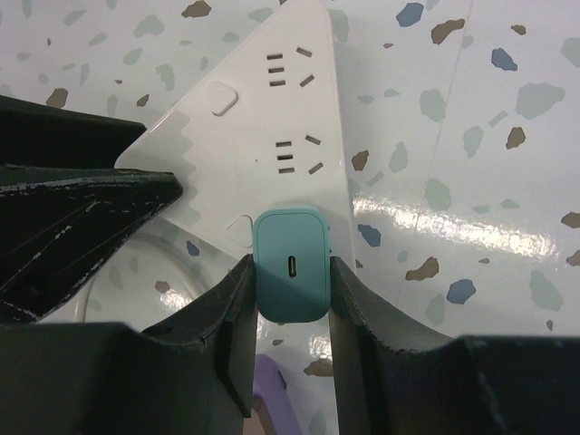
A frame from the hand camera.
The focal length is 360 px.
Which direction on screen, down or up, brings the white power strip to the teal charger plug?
Down.
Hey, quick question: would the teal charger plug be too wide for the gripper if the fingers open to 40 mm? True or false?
False.
